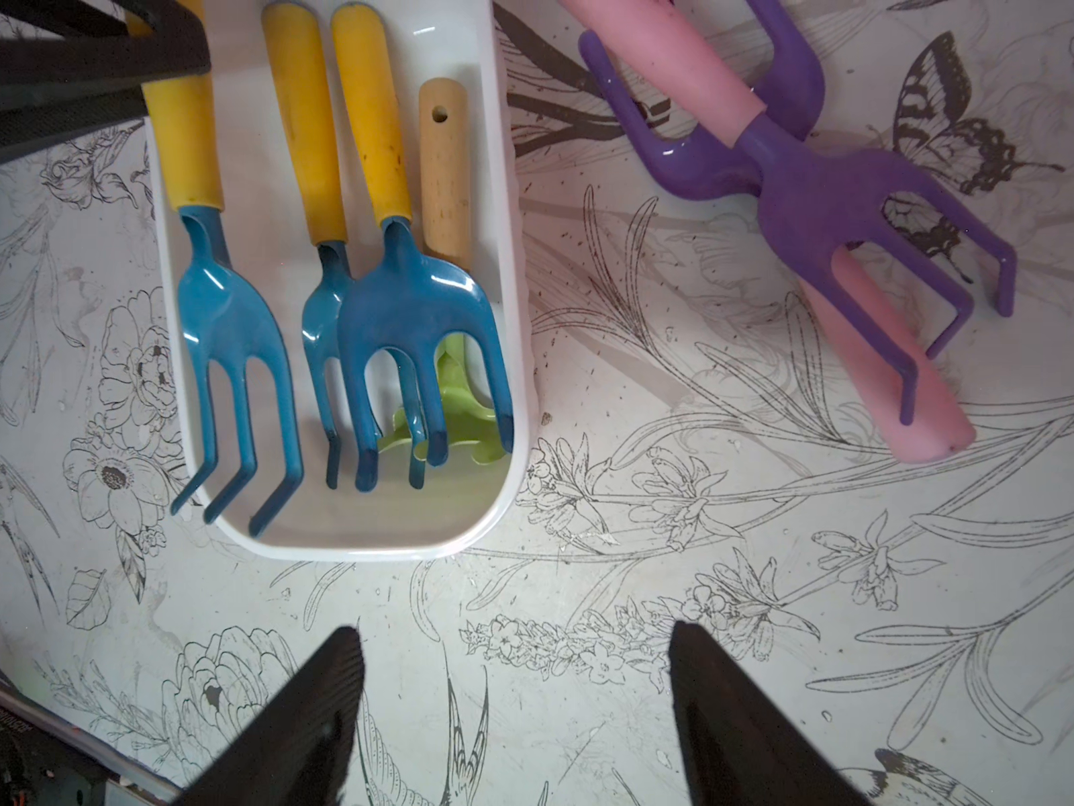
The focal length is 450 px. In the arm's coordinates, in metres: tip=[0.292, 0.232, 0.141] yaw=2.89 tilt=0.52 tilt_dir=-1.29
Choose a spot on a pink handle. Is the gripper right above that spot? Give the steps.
Pink handle: at (646, 31)
Where the gripper would land: (594, 501)
Gap right in the picture ≈ 0.023 m
Gap up in the picture ≈ 0.180 m
Picture right, in the arm's axes = (cos(yaw), sin(yaw)) = (cos(2.89), sin(2.89)) = (-0.969, 0.249)
Picture up, in the arm's axes = (-sin(yaw), cos(yaw)) = (-0.249, -0.969)
Move = gap right · picture right + gap up · picture up = 0.023 · (-0.969, 0.249) + 0.180 · (-0.249, -0.969) = (-0.067, -0.169) m
Goal = tip + move = (0.292, 0.232) + (-0.067, -0.169) = (0.225, 0.063) m
Distance to move = √((-0.067)² + (-0.169)²) = 0.182 m
Lined up (within 0.02 m)? 0.182 ≥ 0.02, so no
